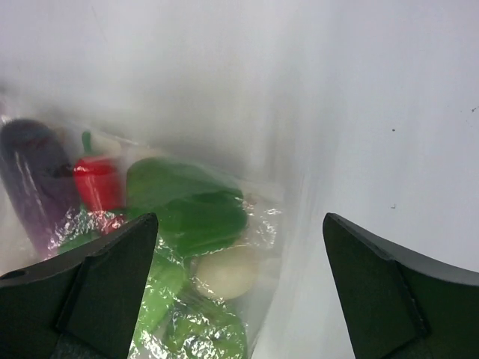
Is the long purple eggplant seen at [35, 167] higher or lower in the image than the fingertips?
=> higher
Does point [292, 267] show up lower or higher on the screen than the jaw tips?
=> lower
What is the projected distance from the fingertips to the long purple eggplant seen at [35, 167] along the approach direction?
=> approx. 6.3 cm
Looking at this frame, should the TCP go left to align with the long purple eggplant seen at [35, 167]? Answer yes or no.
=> yes
